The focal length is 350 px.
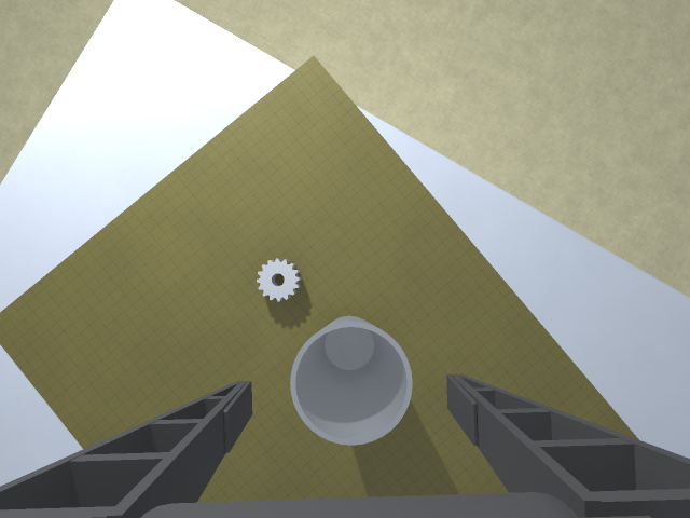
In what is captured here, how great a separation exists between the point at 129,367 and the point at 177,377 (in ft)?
0.134

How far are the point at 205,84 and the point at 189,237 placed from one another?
13.3cm

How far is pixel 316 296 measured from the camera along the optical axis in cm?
29.4

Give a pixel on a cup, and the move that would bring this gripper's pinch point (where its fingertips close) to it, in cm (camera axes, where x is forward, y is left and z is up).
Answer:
(350, 382), offset (12.4, -0.3, -3.9)

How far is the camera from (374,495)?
0.946ft

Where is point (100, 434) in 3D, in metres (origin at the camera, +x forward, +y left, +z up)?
(0.291, 0.204, -0.146)

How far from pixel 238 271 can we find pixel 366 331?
0.119 meters

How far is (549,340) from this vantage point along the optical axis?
29.2cm

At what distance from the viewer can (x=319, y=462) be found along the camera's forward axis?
11.39 inches

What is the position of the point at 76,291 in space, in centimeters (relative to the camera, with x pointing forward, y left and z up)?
(29.4, 22.8, -2.8)

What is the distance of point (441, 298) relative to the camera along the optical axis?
11.54 inches

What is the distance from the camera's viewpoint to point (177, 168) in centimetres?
29.7

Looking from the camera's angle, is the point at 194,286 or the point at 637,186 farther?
the point at 637,186

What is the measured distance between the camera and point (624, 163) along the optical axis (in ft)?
3.781

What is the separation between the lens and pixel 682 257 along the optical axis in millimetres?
1142

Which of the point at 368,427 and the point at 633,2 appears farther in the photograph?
the point at 633,2

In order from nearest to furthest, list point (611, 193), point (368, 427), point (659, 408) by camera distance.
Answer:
point (368, 427), point (659, 408), point (611, 193)

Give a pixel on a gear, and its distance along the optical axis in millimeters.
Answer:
(270, 280), 281 millimeters

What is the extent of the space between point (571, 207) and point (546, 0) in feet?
2.311
